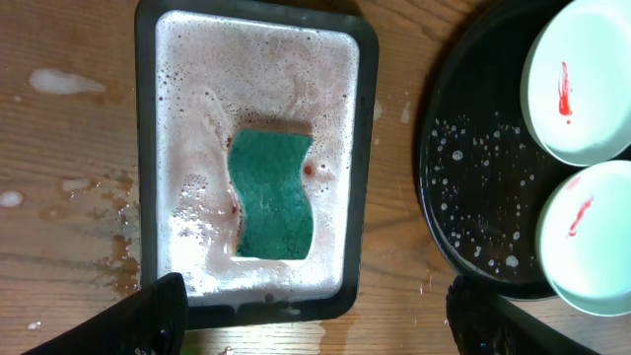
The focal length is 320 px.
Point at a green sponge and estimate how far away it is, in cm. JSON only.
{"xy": [266, 158], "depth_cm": 27.2}
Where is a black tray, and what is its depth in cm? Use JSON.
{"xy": [254, 314], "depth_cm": 29.9}
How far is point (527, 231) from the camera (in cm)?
38.4
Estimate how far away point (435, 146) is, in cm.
33.4
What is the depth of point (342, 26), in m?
0.278
